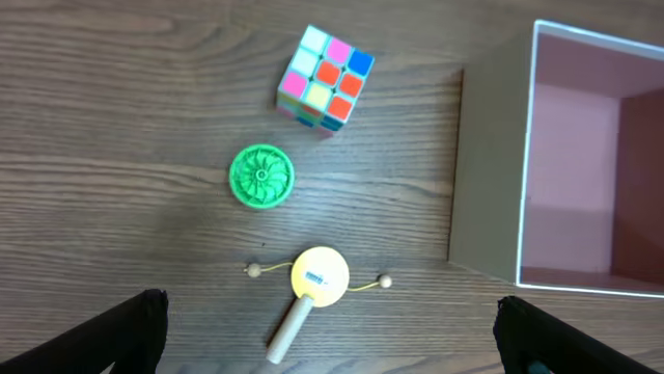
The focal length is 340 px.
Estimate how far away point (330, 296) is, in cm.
28.6
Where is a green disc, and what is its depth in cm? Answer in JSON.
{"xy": [261, 175], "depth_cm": 26.6}
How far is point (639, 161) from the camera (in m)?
0.336
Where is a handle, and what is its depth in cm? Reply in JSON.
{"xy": [280, 344], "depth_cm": 27.1}
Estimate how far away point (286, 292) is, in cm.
29.0
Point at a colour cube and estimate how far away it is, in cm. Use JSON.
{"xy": [326, 74], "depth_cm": 24.5}
